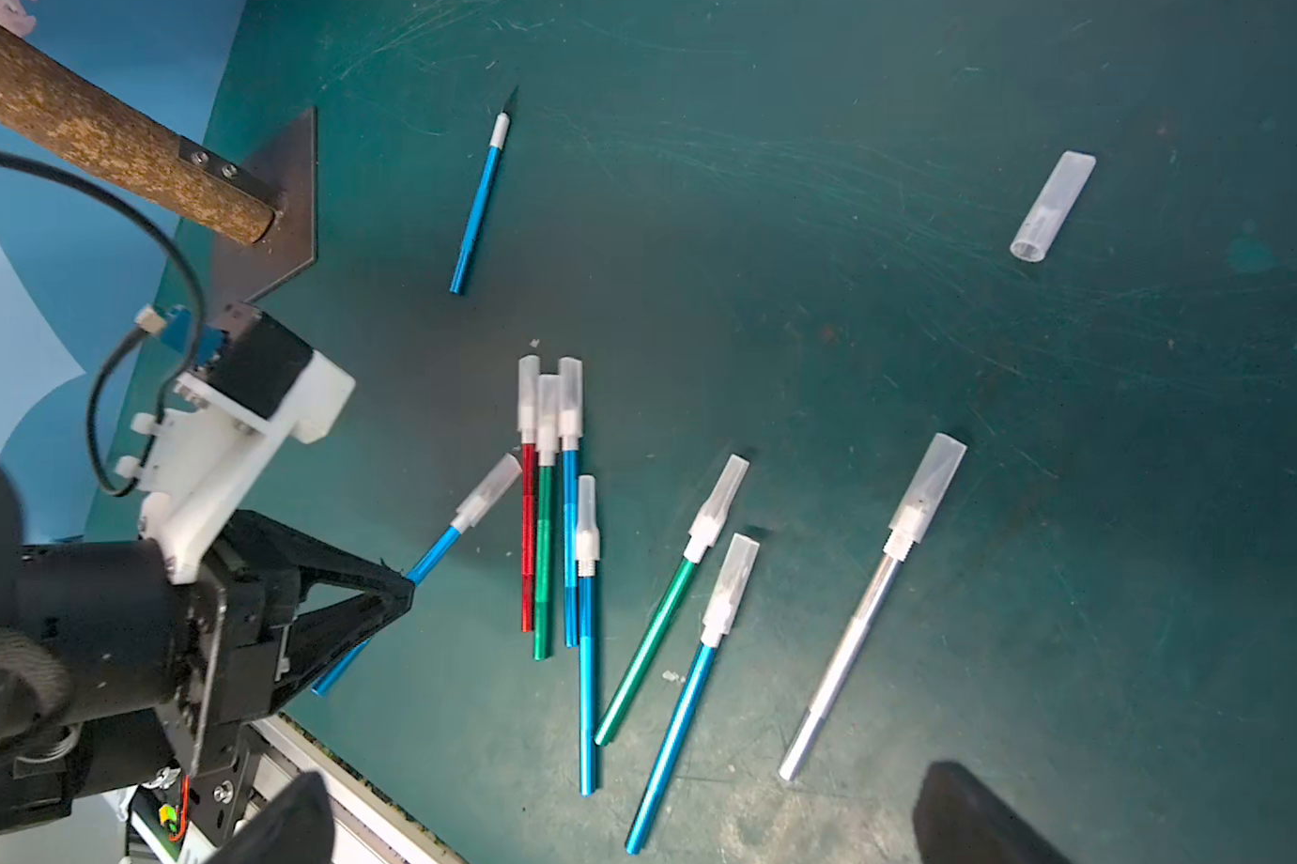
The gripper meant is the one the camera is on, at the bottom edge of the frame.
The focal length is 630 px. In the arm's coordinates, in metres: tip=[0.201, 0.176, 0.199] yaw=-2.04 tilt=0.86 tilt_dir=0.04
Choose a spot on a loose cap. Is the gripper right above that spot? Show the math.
Loose cap: pixel (1052, 208)
Spot straight below the gripper: (847, 704)
Offset right in the picture ≈ 0.094 m
Offset up in the picture ≈ 0.175 m
Picture right, in the arm's axes = (cos(yaw), sin(yaw)) = (cos(-2.04), sin(-2.04)) = (-0.452, -0.892)
Picture up, in the arm's axes = (-sin(yaw), cos(yaw)) = (0.892, -0.452)
Move = offset right · picture right + offset up · picture up = 0.094 · (-0.452, -0.892) + 0.175 · (0.892, -0.452) = (0.114, -0.163) m
Goal = tip + move = (0.201, 0.176) + (0.114, -0.163) = (0.315, 0.013) m
Length of the move = √(0.114² + (-0.163)²) = 0.199 m
Lined up (within 0.02 m)? 0.199 ≥ 0.02, so no
